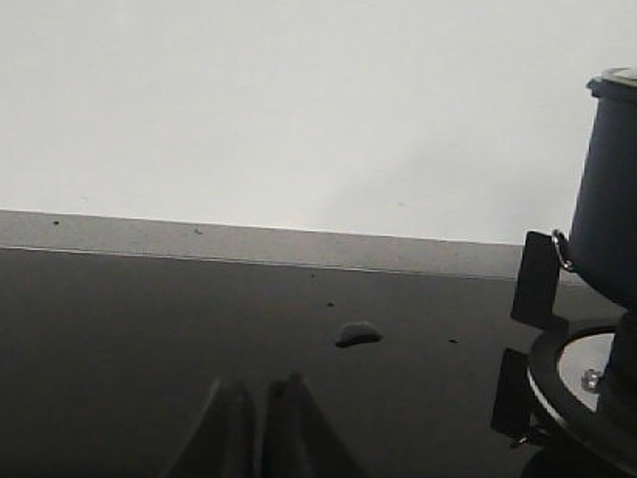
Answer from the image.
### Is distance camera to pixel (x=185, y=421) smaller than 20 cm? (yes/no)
no

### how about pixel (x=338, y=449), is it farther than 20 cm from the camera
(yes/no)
no

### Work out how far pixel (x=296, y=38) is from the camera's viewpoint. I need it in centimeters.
roughly 53.9 cm

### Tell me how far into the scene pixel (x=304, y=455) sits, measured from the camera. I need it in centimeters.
roughly 8.9 cm

